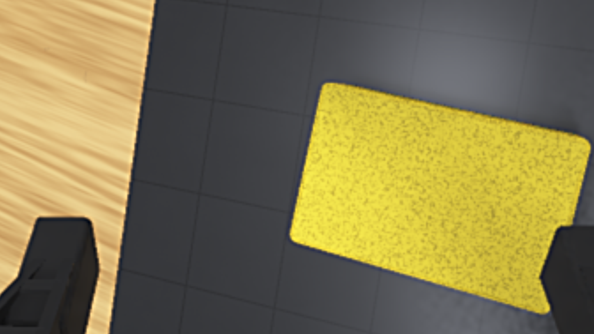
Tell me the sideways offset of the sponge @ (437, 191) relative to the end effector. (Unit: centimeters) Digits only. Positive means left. -6
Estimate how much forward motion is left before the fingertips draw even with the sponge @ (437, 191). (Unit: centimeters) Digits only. 14
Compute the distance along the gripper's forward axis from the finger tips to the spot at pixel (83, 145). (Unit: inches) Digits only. 9
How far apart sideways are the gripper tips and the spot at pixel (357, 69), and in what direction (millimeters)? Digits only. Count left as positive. -33
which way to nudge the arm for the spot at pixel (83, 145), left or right left
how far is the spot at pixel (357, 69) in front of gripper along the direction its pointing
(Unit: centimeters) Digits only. 21
